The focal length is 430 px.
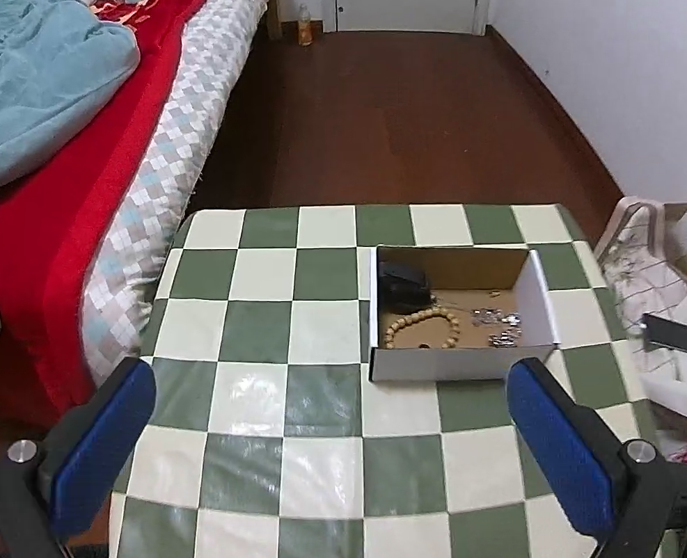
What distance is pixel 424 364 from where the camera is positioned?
39.7 centimetres

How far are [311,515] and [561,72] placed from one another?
1763 mm

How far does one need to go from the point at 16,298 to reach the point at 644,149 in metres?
1.502

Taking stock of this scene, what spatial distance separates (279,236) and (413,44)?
1935 mm

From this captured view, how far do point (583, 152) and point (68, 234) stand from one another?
5.209 ft

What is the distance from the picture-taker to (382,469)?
1.234ft

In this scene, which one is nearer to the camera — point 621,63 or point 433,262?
point 433,262

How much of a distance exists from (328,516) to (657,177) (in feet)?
3.987

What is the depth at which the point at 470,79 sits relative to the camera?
1.760 m

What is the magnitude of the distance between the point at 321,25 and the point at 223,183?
1381 mm

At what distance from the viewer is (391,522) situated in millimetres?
344

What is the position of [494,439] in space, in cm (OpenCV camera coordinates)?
(15.0, 16.3, 38.8)

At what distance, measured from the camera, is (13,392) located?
0.531 meters

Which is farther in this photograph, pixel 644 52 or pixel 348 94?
pixel 348 94

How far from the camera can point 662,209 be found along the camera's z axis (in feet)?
2.506

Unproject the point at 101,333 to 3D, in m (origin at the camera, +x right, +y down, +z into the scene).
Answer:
(-0.294, 0.073, 0.461)

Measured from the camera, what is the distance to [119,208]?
55.5 cm

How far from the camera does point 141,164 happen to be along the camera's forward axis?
629mm

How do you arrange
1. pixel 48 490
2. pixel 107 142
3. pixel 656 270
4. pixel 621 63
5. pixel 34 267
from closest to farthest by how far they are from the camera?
pixel 48 490 → pixel 34 267 → pixel 107 142 → pixel 656 270 → pixel 621 63

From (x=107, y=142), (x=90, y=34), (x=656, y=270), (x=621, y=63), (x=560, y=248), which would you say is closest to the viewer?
(x=560, y=248)

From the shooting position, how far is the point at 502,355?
38.4 cm

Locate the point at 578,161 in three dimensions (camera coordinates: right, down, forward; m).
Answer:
(0.888, -0.419, 1.391)
